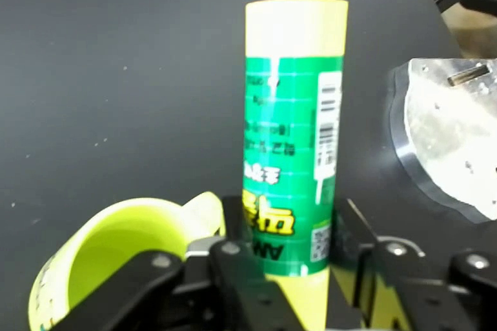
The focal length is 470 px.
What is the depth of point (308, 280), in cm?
16.1
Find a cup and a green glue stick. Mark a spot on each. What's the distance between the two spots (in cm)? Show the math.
Cup: pixel (104, 243), depth ≈ 25.6 cm
Green glue stick: pixel (294, 115), depth ≈ 14.7 cm
Difference across the image ≈ 9.8 cm
Depth difference = 25.6 − 14.7 = 10.9 cm
Straight-line distance = √(difference across the image² + depth difference²) = √(9.8² + 10.9²) = 14.7 cm
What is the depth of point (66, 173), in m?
0.313
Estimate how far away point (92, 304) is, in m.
0.103
